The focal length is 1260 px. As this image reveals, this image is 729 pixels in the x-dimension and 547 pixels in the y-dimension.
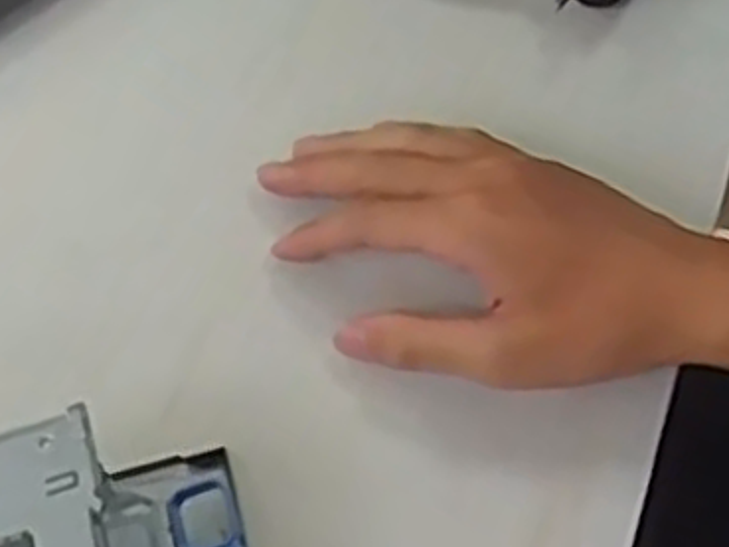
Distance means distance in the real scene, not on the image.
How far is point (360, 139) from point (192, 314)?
0.326ft

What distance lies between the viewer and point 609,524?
44.1cm

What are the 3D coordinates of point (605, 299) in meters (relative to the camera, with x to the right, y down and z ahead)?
(0.082, 0.008, 0.431)

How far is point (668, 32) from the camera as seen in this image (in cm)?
53.1

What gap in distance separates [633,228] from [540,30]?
5.09 inches

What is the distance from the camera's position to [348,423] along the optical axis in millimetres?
478

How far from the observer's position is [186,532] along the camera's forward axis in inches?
17.34

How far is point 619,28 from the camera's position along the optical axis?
20.97 inches

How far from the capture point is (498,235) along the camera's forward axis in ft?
1.440

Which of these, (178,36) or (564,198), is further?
(178,36)

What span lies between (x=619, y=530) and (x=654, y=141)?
17.5cm

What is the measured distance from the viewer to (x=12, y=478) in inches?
16.55

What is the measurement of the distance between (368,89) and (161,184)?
0.096 m

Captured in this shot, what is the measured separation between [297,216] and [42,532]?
0.521 ft

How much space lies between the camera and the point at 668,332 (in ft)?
1.416

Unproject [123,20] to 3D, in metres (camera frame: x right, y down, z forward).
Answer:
(-0.103, -0.109, 0.536)

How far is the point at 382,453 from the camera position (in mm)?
471

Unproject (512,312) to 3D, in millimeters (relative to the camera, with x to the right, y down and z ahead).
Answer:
(51, 13, 439)

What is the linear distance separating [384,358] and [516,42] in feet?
0.515

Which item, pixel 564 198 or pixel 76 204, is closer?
pixel 564 198
